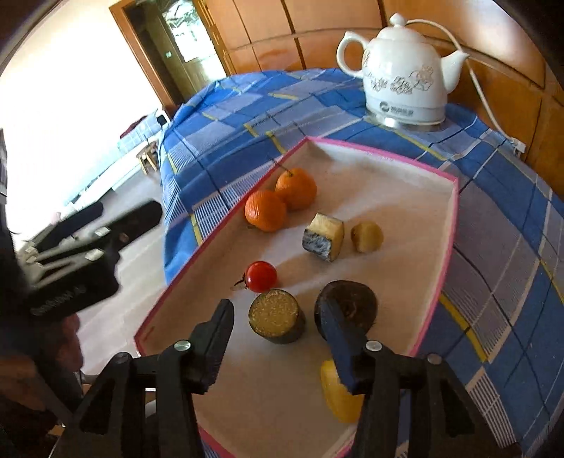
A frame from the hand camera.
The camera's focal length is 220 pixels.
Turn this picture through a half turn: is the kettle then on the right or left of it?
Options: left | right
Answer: left
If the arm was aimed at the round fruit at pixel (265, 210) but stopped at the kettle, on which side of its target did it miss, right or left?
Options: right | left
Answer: right
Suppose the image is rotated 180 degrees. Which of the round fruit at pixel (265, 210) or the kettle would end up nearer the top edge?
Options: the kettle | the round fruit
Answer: the round fruit
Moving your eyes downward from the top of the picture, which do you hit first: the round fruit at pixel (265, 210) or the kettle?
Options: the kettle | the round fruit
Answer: the kettle
